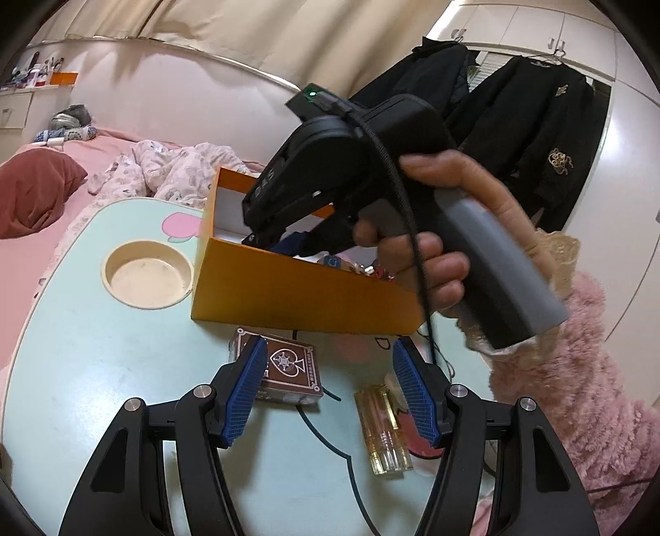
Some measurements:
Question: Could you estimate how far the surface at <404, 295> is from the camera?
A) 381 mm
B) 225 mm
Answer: B) 225 mm

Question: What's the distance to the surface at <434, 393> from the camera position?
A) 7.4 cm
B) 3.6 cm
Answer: A) 7.4 cm

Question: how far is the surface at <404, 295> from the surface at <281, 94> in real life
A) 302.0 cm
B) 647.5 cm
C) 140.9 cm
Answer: C) 140.9 cm

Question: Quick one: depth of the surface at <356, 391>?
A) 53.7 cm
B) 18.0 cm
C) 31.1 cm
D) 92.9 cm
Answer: B) 18.0 cm

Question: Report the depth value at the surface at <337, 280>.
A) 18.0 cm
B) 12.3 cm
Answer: A) 18.0 cm

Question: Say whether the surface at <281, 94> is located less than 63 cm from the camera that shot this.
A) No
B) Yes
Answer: A) No

